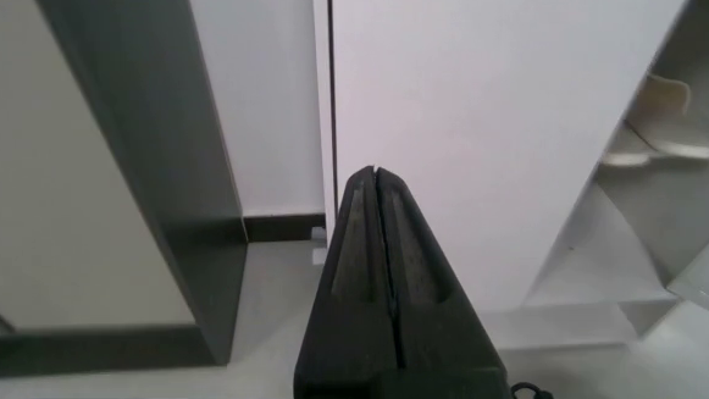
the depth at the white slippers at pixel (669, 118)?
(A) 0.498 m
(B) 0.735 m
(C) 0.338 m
A
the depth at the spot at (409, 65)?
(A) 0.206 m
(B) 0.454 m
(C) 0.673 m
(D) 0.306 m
D
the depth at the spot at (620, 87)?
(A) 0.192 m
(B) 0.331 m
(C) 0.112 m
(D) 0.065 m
B
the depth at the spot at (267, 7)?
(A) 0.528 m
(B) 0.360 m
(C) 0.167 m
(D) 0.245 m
A
